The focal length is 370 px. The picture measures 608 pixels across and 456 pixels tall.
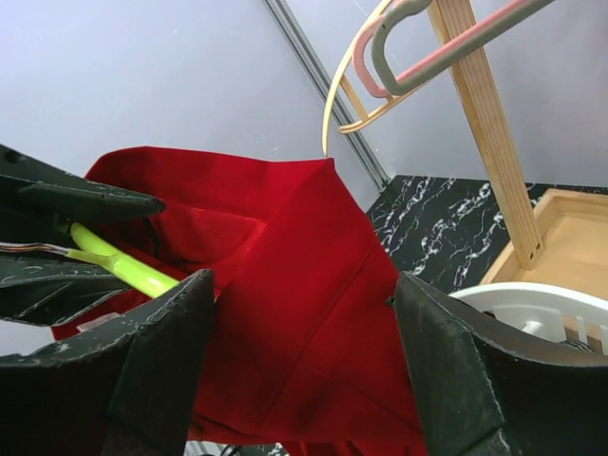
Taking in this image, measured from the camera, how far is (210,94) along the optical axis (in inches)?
29.82

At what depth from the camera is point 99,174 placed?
247mm

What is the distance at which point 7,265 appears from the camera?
181 mm

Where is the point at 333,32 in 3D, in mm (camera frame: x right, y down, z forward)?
(54, -412, 763)

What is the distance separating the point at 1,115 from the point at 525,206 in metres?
0.822

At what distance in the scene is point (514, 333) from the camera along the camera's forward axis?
0.279 ft

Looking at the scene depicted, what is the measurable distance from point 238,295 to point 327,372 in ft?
0.163

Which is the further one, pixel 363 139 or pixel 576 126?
pixel 363 139

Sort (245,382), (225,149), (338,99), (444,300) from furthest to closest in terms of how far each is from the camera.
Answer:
(338,99) > (225,149) > (245,382) > (444,300)

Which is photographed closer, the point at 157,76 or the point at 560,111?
the point at 560,111

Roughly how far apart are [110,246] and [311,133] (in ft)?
2.515

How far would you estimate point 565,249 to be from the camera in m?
0.595

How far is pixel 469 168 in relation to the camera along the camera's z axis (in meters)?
0.824

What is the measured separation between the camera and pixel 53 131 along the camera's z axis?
2.039 feet

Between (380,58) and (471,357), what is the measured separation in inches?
12.07

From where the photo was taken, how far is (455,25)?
0.373m

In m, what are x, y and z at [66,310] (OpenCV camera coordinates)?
(-0.144, 0.046, 0.219)
